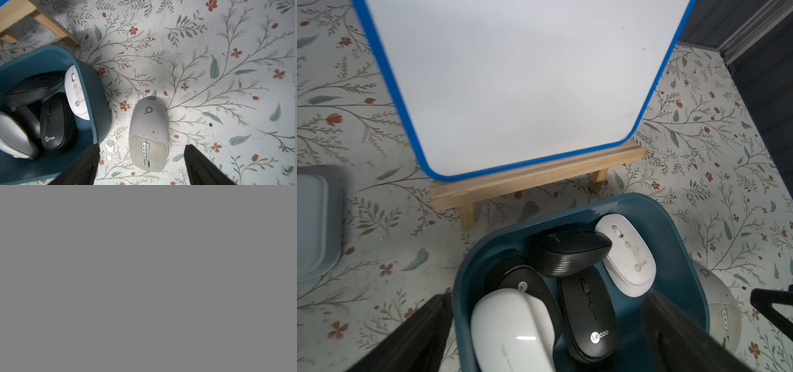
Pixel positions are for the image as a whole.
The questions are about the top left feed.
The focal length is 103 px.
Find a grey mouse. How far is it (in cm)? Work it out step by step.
Position in the image: (149, 137)
Edges: (128, 135), (168, 135)
Size in pixels = 168 - 128 = 40 px
Physical size ~ 6.0 cm
Distance from the camera = focal length * physical size / size in pixels = 103 * 6.0 / 40 = 15.4 cm
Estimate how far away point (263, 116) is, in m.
0.155
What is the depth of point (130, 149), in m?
0.161
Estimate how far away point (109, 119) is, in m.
0.183
